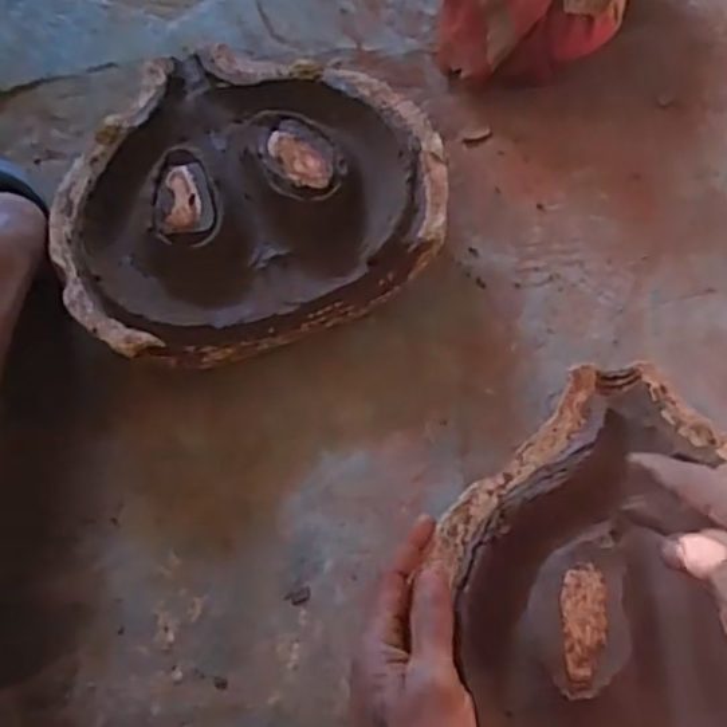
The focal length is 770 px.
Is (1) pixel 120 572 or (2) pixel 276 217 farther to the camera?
(2) pixel 276 217

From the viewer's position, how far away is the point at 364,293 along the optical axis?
545mm

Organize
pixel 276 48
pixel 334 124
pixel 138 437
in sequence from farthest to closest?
pixel 276 48
pixel 334 124
pixel 138 437

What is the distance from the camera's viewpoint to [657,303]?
568mm

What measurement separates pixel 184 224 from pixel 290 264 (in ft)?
0.256

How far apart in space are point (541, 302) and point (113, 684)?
386 millimetres

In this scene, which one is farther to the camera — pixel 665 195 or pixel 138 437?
pixel 665 195

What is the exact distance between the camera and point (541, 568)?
0.445 metres

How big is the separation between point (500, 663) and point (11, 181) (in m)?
0.452

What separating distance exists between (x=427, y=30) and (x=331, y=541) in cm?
45.5

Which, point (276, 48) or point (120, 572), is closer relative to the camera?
point (120, 572)

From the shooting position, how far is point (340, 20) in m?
0.679

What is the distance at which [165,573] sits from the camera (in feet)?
1.608

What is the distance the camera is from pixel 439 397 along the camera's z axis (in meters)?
0.539

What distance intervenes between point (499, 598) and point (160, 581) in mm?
213

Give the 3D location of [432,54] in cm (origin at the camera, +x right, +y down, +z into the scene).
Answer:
(6.0, -26.9, 66.7)

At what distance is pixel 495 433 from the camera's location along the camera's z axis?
0.528 metres

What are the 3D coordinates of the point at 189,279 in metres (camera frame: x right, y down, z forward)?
(-0.118, -0.057, 0.522)

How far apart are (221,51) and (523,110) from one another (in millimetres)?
254

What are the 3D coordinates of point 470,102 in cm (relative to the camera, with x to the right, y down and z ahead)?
(9.0, -22.0, 64.7)

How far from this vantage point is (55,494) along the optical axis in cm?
49.9

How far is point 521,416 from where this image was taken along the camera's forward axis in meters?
0.531

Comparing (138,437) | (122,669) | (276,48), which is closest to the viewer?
(122,669)
